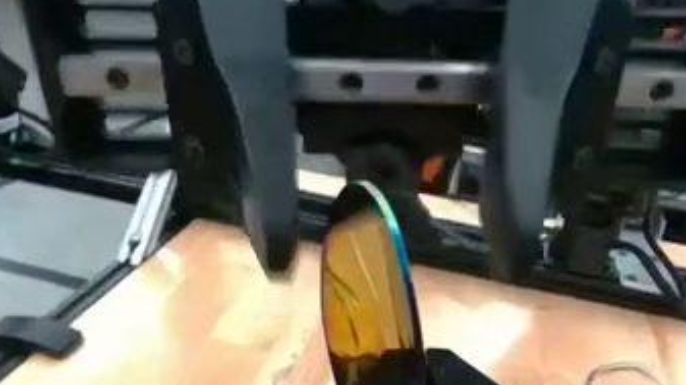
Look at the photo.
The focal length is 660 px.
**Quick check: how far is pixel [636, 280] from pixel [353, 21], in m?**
approximately 0.487 metres

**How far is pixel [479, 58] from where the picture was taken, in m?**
approximately 0.174 metres

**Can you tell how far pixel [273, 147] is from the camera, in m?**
approximately 0.122 metres

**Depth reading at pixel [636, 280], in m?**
approximately 0.569 metres

